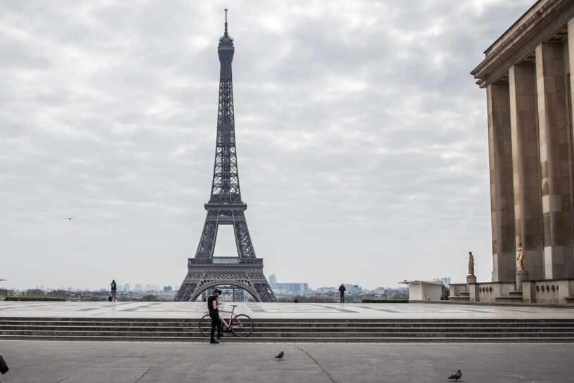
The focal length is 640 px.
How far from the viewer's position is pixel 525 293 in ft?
131

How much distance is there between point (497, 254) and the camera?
4893cm

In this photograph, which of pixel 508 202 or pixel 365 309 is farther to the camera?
pixel 508 202

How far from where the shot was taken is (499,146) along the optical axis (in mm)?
50402

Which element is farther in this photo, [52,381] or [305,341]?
[305,341]

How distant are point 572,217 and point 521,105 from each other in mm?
9371

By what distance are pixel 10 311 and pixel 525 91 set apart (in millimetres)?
37738

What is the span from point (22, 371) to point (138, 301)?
1616 inches

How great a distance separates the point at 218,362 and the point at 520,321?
11.4 m

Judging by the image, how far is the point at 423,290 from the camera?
48.6 meters

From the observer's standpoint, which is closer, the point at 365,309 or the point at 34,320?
the point at 34,320

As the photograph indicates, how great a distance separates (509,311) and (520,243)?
17.1 meters

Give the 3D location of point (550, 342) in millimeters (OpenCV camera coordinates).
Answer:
(7071, 4133, 18159)

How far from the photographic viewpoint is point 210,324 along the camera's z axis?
1921cm

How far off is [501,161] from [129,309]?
32.2 metres

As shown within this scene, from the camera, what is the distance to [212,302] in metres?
17.1

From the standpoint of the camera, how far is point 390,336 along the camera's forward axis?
61.4 ft

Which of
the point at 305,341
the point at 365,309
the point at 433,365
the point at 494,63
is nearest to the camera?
the point at 433,365

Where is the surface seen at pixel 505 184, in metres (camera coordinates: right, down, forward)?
(15.97, -0.43, 49.79)

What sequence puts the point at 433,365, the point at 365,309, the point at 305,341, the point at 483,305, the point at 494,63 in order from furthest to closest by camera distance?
the point at 494,63 → the point at 483,305 → the point at 365,309 → the point at 305,341 → the point at 433,365

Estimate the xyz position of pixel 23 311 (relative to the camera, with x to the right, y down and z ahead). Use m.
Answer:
(-10.31, 4.70, 23.78)

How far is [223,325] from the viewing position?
57.7ft

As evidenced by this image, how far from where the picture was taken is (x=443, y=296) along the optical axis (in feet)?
161
